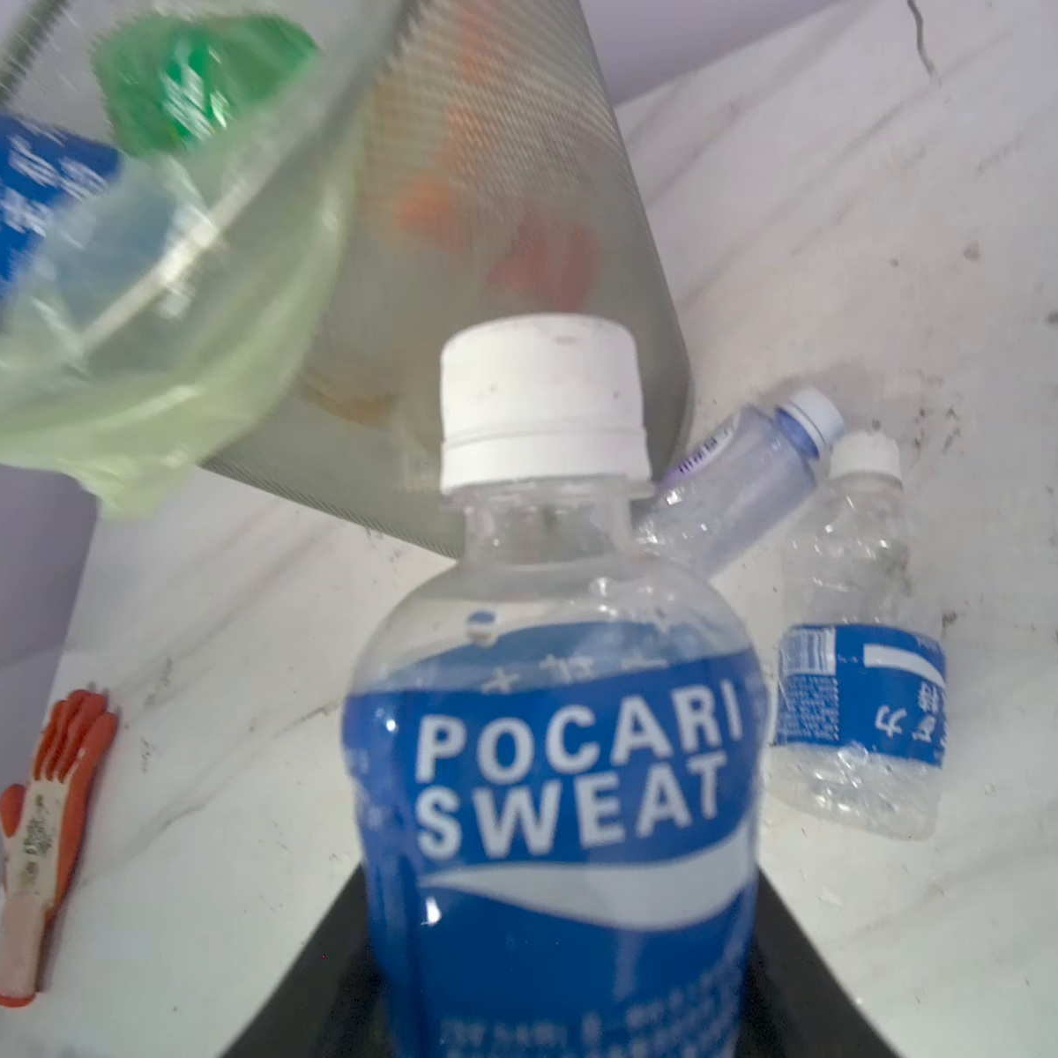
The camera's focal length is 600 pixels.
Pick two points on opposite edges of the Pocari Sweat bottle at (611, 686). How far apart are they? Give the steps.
Physical size: about 4.8 cm
Edges: (353, 686), (763, 686)
Size in pixels = 763 - 353 = 410 px
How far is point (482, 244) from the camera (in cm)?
18.4
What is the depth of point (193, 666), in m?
0.513
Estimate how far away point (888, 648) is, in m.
0.238
